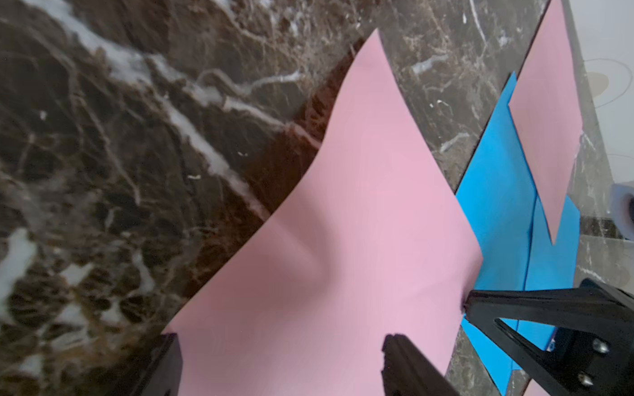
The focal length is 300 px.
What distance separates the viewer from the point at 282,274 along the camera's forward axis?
12.6 centimetres

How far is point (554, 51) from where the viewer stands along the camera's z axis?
14.13 inches

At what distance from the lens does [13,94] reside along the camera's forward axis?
0.213 ft

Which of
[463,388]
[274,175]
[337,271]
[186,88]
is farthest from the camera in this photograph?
[463,388]

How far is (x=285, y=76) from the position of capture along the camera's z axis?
0.395 feet

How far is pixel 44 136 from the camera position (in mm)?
70

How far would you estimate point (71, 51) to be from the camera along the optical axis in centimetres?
7.2

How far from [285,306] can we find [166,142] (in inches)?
3.03

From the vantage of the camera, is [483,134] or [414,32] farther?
[483,134]

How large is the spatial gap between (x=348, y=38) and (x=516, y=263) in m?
0.264

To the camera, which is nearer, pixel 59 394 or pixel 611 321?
pixel 59 394

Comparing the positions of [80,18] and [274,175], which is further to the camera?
[274,175]

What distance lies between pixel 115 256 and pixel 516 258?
0.328 metres

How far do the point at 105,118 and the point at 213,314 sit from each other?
0.070 meters

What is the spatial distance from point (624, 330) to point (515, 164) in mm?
147

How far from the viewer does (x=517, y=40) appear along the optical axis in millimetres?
286

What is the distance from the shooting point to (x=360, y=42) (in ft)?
0.491

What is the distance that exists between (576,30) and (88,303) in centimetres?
61.5

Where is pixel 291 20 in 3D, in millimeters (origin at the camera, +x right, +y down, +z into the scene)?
(-11, -68, 120)

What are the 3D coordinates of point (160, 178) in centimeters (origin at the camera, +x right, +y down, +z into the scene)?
(-5.0, -0.6, 9.1)

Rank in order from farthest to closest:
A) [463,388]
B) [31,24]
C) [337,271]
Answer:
[463,388], [337,271], [31,24]

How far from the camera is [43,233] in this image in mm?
72

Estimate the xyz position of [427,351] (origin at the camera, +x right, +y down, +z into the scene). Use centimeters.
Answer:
(6.7, 8.9, 20.6)
